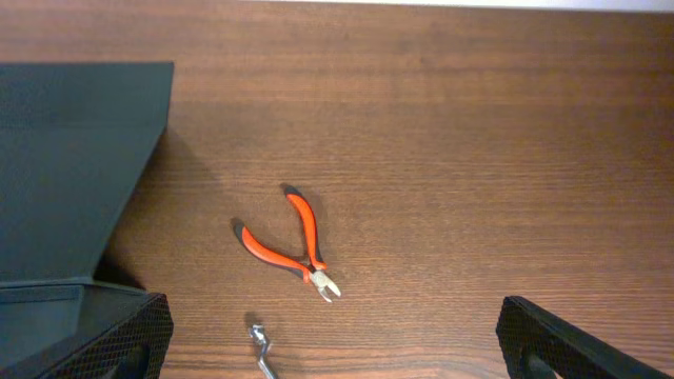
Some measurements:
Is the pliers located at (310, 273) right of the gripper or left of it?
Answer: left
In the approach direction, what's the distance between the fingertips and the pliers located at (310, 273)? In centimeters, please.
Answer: 16.9 cm
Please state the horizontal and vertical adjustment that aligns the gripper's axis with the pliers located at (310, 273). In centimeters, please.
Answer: left 2.2 cm, down 12.1 cm
